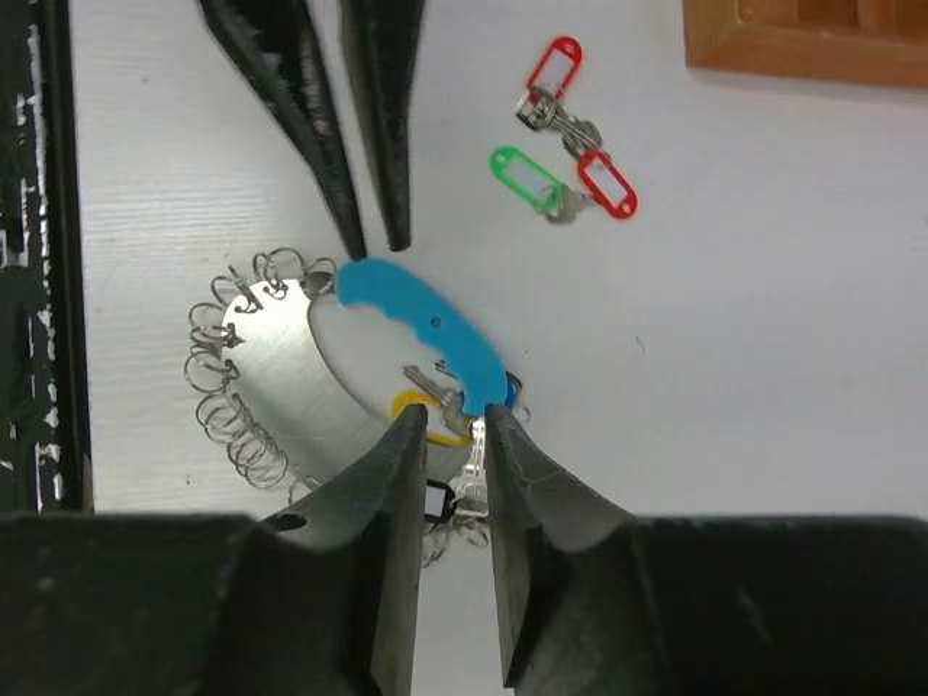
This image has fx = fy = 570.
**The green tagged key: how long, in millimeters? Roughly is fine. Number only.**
50

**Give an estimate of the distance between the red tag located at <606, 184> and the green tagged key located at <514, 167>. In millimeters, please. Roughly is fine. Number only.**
60

